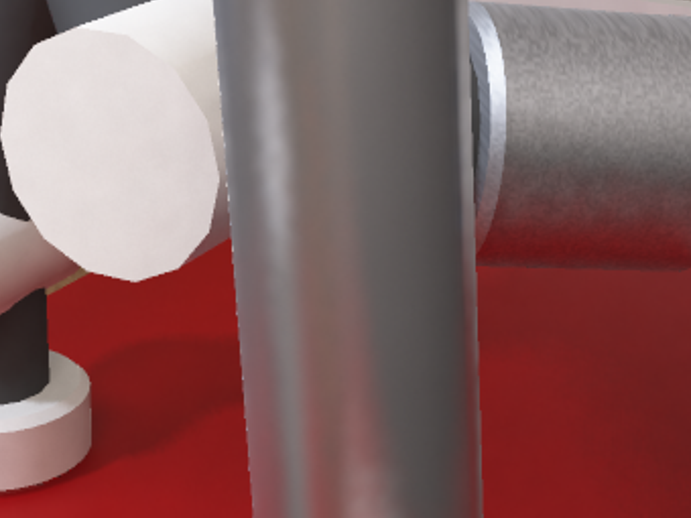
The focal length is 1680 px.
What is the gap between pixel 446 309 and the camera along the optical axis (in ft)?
1.057

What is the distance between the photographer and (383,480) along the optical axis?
1.073 feet

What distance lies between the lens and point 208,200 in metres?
0.386

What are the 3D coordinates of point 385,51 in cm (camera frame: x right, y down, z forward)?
(0.7, -3.7, 29.7)

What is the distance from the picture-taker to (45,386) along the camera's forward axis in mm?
738

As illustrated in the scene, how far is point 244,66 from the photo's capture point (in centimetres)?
30.4

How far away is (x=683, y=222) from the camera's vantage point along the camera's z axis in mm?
427

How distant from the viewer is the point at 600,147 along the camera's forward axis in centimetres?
41.3

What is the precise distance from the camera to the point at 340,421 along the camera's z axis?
323 millimetres

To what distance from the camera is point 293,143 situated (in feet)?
0.996
